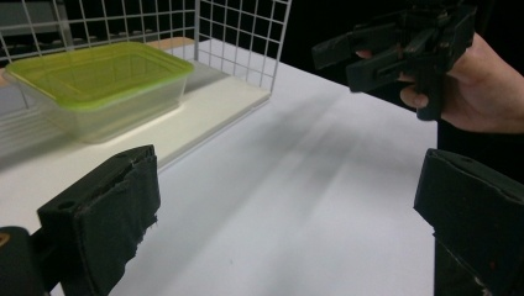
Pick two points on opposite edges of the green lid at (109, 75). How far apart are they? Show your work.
Real span ≈ 14.8 cm
Edge pixels: (34, 88), (188, 62)
Apparent span = √((188 − 34)² + (88 − 62)²) = 156 px
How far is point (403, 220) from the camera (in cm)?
26.8
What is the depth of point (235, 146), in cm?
31.8
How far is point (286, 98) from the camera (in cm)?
44.7
